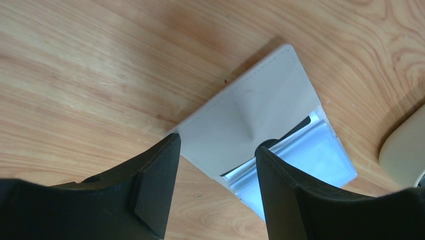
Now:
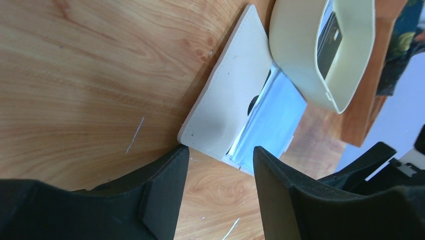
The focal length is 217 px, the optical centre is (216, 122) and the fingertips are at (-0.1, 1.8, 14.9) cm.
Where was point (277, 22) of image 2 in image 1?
[387, 151]
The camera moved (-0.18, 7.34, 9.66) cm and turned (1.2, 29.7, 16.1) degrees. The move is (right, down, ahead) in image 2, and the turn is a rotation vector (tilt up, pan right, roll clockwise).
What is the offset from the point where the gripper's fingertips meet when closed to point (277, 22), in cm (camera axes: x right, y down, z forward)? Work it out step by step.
Same point in image 1: (387, 151)
Lens distortion: small
Corrected for the turn = (387, 151) rotated by (-1.2, -29.7, -16.1) degrees = (251, 124)
Parallax in y = 124 − 22 = 102 px
Pixels from centre = 124 − 122 = 2 px
Depth = (focal length × move down − pixels from centre × move ahead) ÷ parallax = (217 × 7.34 − 2 × 9.66) ÷ 102 = (1592.78 − 19.32) ÷ 102 = 1573.46 ÷ 102 = 15.4 cm
Right of the camera = (x − centre x) × depth ÷ focal length = (277 − 216) × 15.4 ÷ 217 = 4.3 cm
Down from the camera = (y − centre y) × depth ÷ focal length = (22 − 122) × 15.4 ÷ 217 = -7.1 cm
From the fingertips = (right, down, depth) − fingertips = (4.3, -7.1, 15.4) − (-0.1, 1.8, 14.9) = (4.4, -8.9, 0.5) cm
Would closing now pinch that exact spot? no
